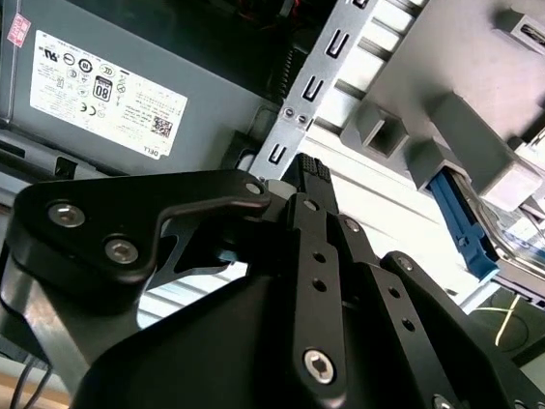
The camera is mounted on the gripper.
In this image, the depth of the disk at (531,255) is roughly 0.267 m.
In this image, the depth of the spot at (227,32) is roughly 0.266 m.
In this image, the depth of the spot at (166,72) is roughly 0.191 m.
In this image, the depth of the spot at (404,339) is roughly 0.078 m.
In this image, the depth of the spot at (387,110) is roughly 0.347 m.
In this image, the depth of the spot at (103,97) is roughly 0.201 m.
